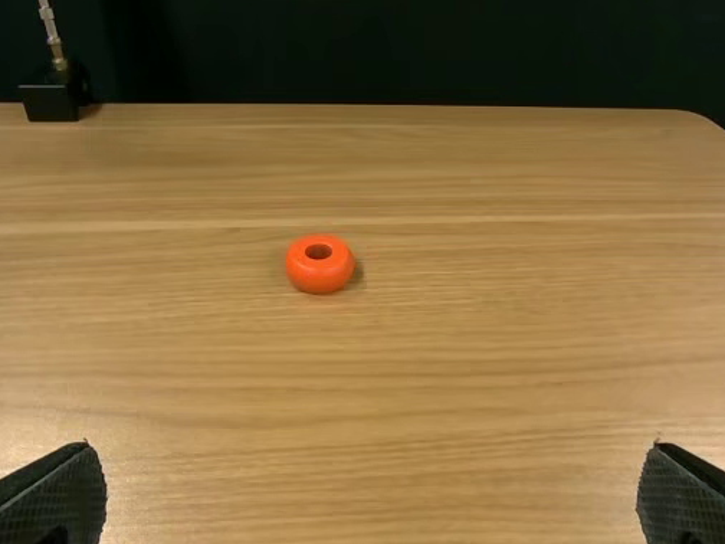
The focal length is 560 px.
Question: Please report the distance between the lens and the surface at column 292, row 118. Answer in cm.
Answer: About 56.6 cm from the camera.

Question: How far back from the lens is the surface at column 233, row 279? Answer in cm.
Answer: Roughly 35.9 cm.

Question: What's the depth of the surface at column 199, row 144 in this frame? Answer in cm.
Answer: Around 51.0 cm.

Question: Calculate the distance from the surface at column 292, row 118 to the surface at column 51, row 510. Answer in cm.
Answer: Best guess: 52.1 cm.

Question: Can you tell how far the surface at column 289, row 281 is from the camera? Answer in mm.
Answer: Estimated at 360 mm.

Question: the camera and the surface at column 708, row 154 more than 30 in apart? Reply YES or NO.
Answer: NO.

